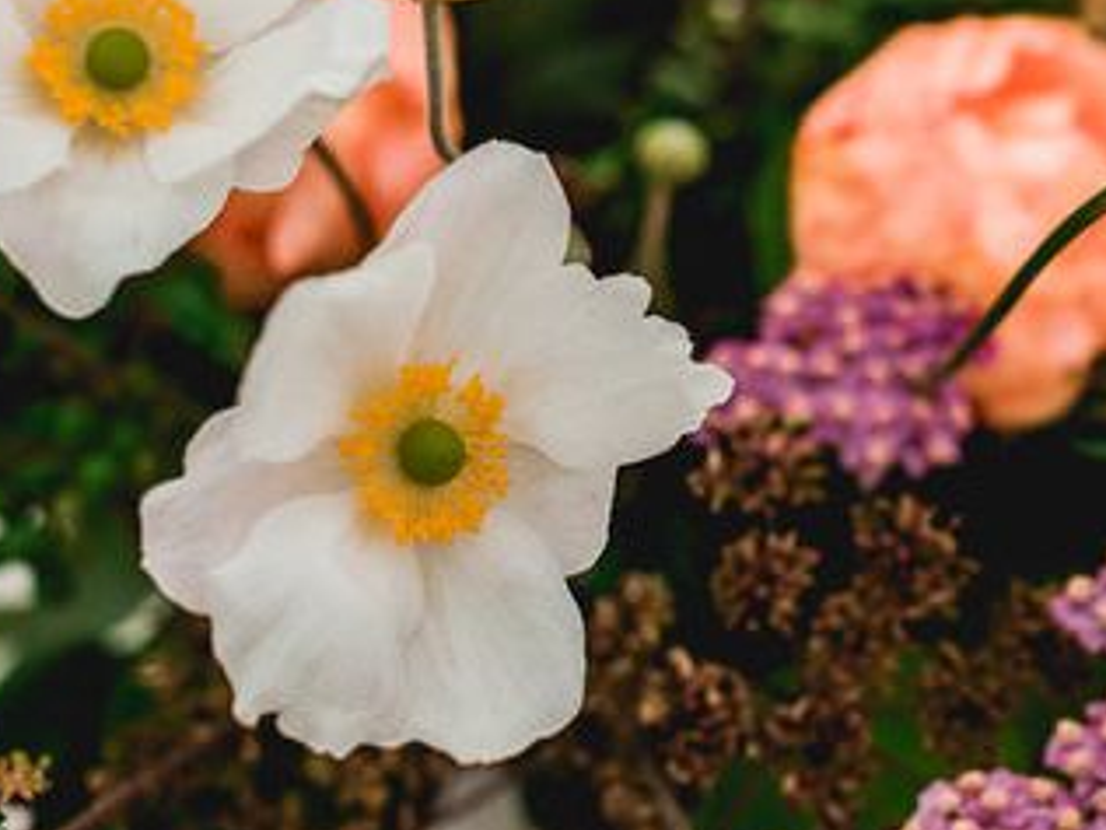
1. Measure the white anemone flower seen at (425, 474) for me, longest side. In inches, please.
approx. 2.5 in
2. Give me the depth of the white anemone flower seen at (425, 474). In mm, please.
approx. 424 mm
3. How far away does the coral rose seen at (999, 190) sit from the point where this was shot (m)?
approx. 0.481 m
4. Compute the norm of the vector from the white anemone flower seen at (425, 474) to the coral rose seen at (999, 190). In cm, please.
approx. 9.6 cm
